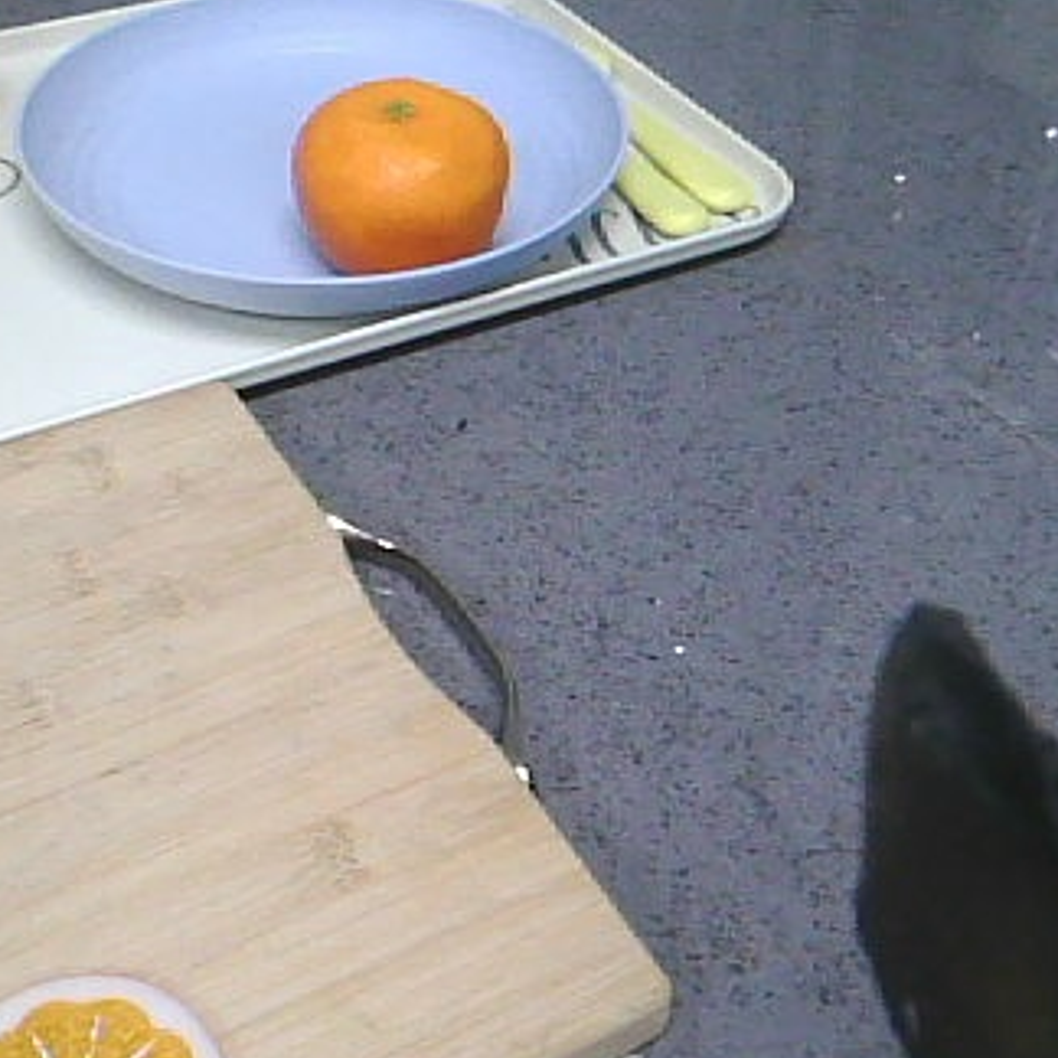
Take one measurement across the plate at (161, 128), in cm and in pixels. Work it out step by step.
True size ~ 21.8 cm
Edges: (21, 151), (622, 151)
Apparent size = 622 - 21 = 601 px
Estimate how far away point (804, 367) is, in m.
0.53
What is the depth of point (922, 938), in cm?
9.7
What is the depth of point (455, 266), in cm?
51.8
